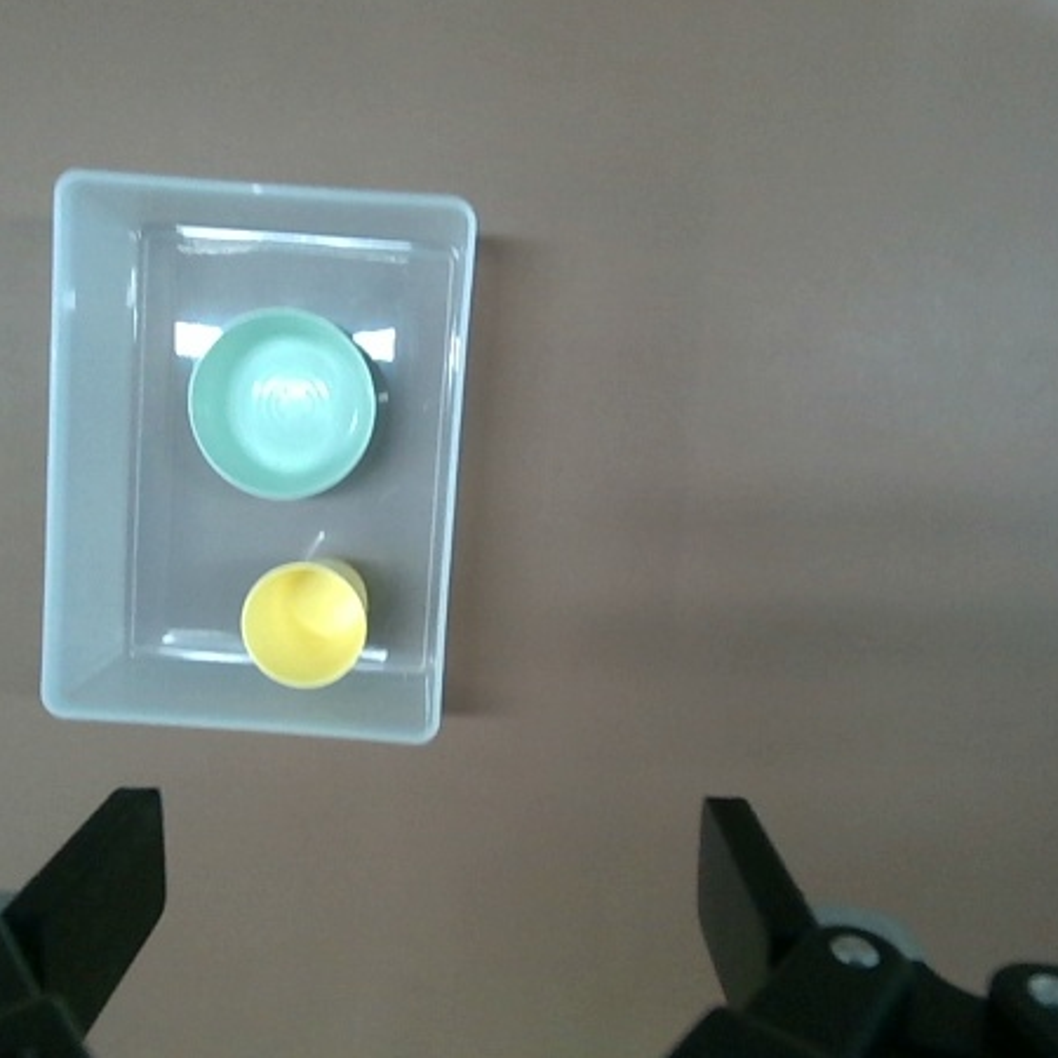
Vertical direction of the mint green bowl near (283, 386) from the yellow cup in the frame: up
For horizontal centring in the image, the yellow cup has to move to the right.
